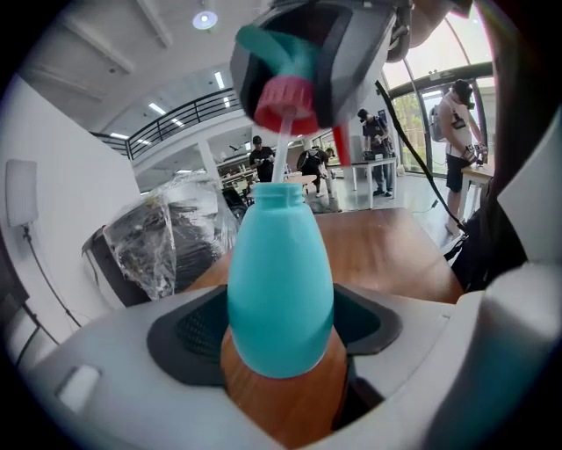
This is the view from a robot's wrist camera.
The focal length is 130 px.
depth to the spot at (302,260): 6 cm.
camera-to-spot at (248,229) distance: 7 cm.
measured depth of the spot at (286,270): 6 cm.
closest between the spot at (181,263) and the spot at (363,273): The spot at (363,273).
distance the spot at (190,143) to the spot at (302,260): 421 cm.
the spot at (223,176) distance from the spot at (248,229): 401 cm.
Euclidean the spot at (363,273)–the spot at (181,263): 60 cm.
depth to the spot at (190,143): 283 cm.
